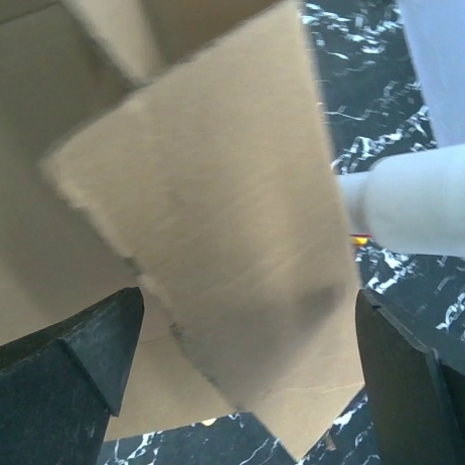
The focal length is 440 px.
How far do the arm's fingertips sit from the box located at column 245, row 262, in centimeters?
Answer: About 2.8 cm.
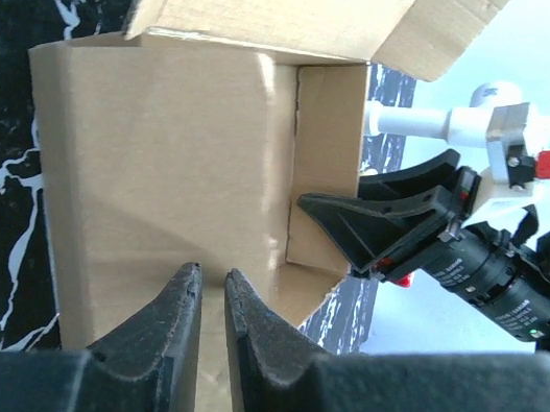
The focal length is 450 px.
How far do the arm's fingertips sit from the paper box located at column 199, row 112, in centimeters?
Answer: About 5.2 cm.
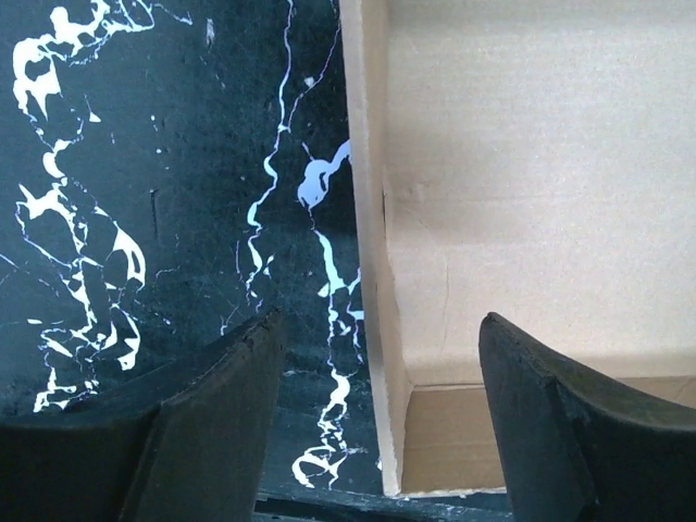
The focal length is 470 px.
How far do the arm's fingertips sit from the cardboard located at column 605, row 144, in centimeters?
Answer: About 11.0 cm.
